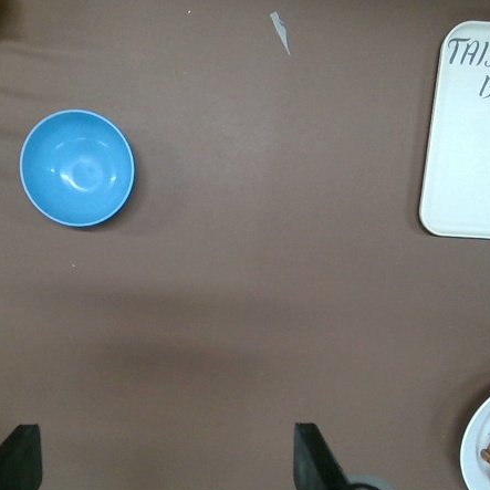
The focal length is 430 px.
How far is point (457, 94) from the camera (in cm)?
53.5
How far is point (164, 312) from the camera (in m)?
0.580
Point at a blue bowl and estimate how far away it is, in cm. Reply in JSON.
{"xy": [75, 155], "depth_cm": 53.4}
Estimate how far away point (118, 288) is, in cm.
57.4
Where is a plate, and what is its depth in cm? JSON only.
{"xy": [481, 476], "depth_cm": 60.5}
